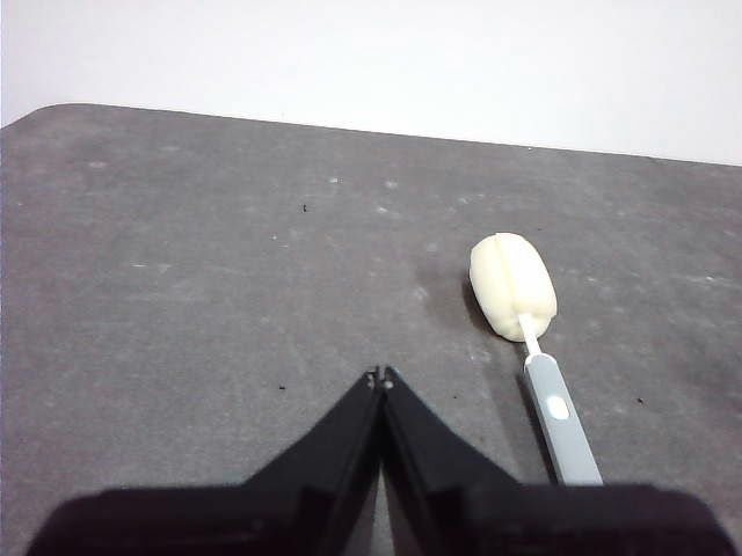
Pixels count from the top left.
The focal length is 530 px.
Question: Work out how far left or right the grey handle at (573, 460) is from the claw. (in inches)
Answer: right 3.7 in

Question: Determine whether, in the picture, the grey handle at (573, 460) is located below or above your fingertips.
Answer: below

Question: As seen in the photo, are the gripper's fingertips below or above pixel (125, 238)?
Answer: below

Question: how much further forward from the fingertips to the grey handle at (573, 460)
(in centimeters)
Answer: 9.3 cm

